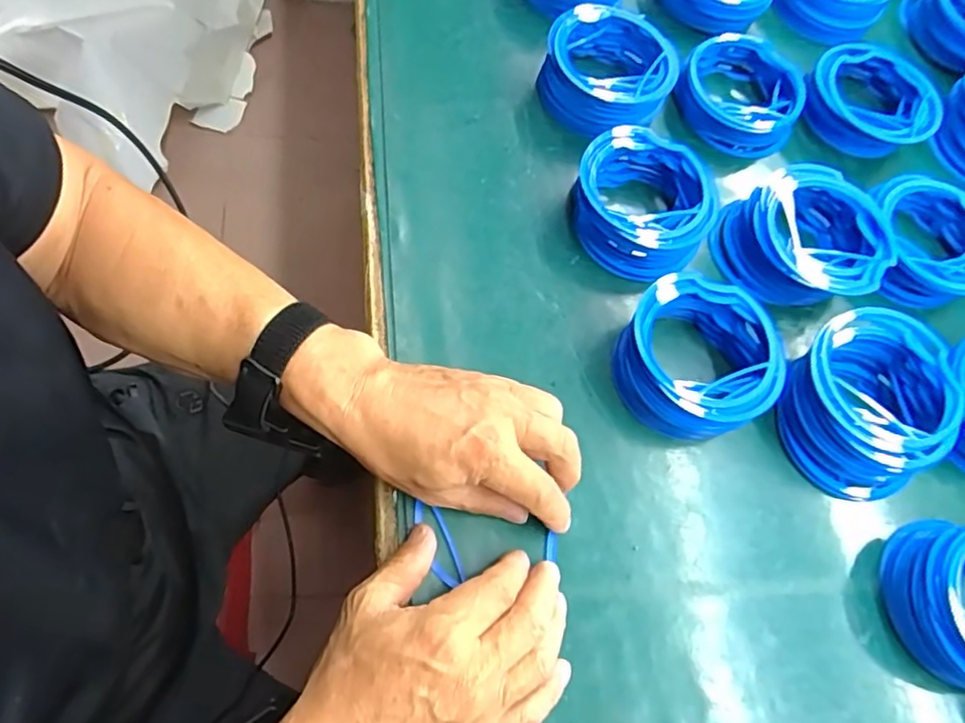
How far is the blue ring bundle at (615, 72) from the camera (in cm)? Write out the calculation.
Edges: (538, 72), (679, 72)
Physical size ≈ 11.1 cm
Size in pixels = 679 - 538 = 141 px
Focal length ≈ 610 px
Distance from the camera = focal length * physical size / size in pixels = 610 * 11.1 / 141 = 48.0 cm
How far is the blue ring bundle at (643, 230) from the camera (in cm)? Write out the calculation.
Edges: (644, 127), (645, 284)
Physical size ≈ 11.5 cm
Size in pixels = sqrt((645 - 644)^2 + (284 - 127)^2) = 157 px
Distance from the camera = focal length * physical size / size in pixels = 610 * 11.5 / 157 = 44.7 cm
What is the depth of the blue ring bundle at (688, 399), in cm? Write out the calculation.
Edges: (611, 362), (786, 360)
Physical size ≈ 11.6 cm
Size in pixels = sqrt((786 - 611)^2 + (362 - 360)^2) = 175 px
Distance from the camera = focal length * physical size / size in pixels = 610 * 11.6 / 175 = 40.4 cm
